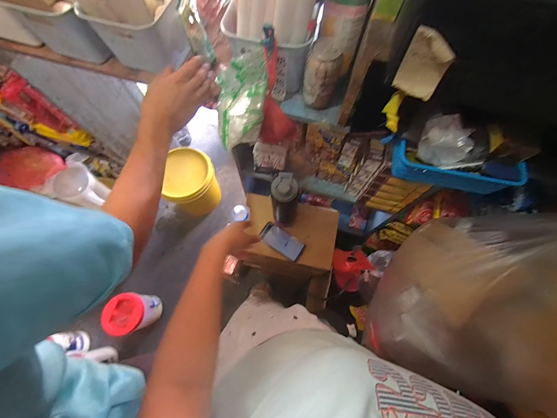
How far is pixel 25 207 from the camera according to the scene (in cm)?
15.8

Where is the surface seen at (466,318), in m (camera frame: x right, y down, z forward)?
(0.281, 0.164, 0.353)

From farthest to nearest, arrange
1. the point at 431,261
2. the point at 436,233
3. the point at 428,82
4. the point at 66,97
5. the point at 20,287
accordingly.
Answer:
the point at 66,97, the point at 436,233, the point at 431,261, the point at 428,82, the point at 20,287

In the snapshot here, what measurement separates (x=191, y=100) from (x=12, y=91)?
28.87 inches

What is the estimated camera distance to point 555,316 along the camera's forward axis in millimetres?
271

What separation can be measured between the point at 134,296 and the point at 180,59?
104.0 centimetres

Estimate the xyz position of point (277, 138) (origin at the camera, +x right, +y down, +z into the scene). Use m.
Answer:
(-0.002, -0.164, 0.551)

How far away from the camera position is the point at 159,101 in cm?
42.9

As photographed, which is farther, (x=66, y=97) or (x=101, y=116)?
(x=101, y=116)

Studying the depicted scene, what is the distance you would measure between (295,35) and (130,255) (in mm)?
424

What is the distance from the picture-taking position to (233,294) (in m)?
1.276

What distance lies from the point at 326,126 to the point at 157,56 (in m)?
0.379

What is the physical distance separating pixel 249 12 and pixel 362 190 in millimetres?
532

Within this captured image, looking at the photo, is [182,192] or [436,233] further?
[182,192]

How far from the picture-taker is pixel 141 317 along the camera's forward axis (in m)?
1.065

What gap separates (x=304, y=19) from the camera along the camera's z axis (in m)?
0.392

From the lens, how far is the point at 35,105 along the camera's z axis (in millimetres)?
801

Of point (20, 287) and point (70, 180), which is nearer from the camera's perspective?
point (20, 287)

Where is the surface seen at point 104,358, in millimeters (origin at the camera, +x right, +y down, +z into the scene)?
(-857, 739, 1166)

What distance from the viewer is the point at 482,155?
15.40 inches

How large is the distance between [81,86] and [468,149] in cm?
117.6

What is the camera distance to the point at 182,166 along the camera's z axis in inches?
46.90

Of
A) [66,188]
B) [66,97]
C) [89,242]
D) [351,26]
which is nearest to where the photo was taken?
[89,242]
